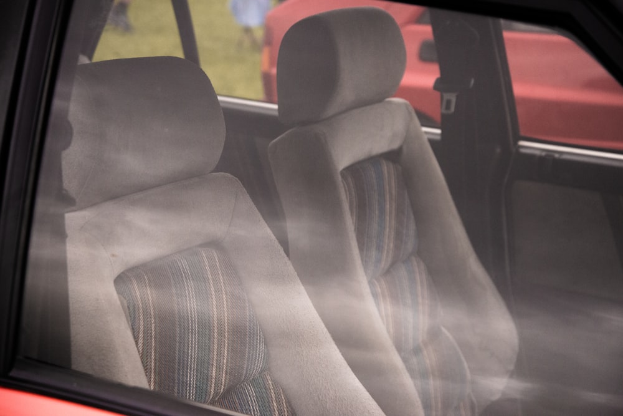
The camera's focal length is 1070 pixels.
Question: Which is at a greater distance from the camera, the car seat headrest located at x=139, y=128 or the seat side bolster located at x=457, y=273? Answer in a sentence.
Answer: Comparing the car seat headrest located at x=139, y=128 with the seat side bolster located at x=457, y=273, the object at greater depth is the seat side bolster.

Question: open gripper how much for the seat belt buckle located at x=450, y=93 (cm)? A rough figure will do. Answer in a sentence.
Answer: To grasp the seat belt buckle located at x=450, y=93, the gripper must open about 5 centimetres.

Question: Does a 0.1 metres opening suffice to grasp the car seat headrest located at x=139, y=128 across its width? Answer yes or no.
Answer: No

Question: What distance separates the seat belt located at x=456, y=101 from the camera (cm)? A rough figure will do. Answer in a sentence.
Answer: From the viewpoint of this photo, the seat belt located at x=456, y=101 is 212 centimetres away.

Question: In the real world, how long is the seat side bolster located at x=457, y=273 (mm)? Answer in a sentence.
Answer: End to end, the seat side bolster located at x=457, y=273 spans about 527 millimetres.

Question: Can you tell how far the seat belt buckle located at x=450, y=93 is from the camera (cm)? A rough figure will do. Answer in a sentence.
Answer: The estimated depth of the seat belt buckle located at x=450, y=93 from the camera is 211 centimetres.

